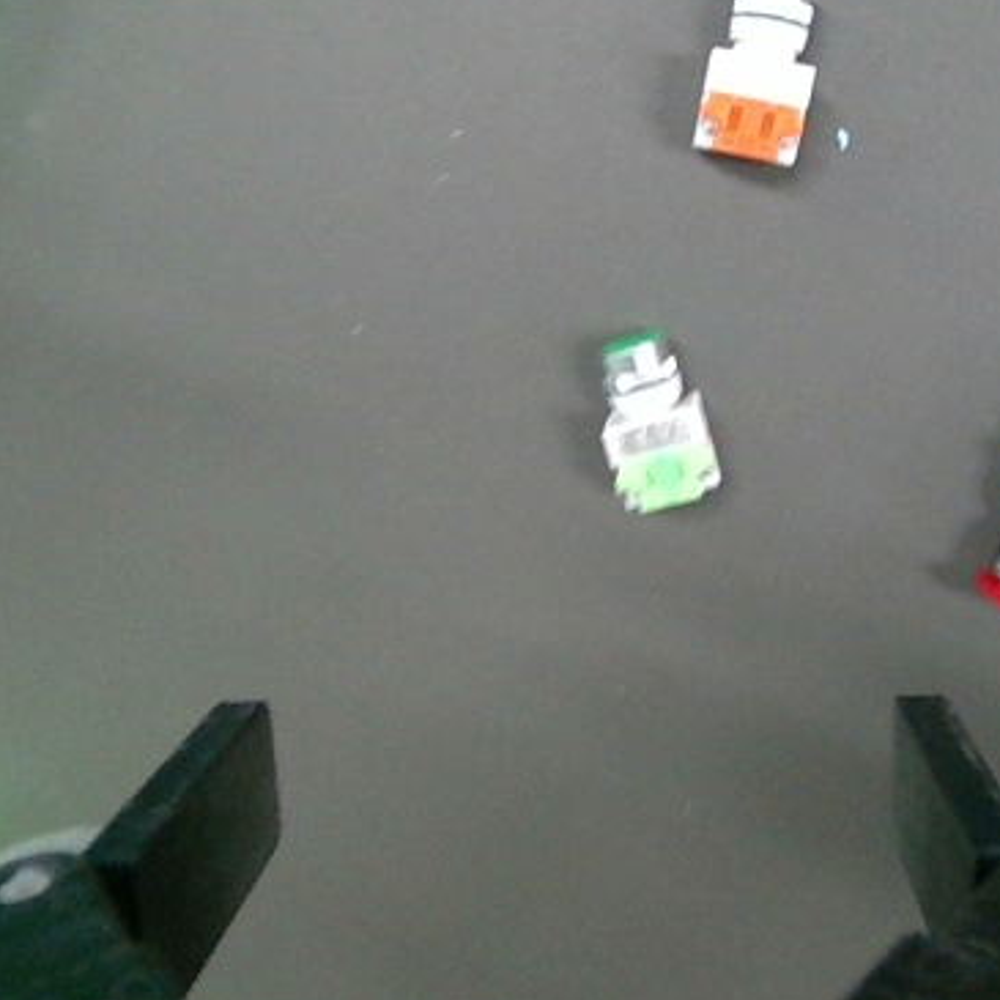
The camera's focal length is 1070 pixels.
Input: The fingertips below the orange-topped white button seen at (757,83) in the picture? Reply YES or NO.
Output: YES
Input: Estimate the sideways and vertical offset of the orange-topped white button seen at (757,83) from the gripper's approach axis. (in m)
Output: 0.045 meters right; 0.142 meters up
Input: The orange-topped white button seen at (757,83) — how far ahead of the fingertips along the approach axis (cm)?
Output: 21.4 centimeters
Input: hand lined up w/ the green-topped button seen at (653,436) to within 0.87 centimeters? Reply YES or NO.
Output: NO
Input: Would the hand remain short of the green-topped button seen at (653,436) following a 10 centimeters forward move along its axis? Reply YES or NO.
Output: YES
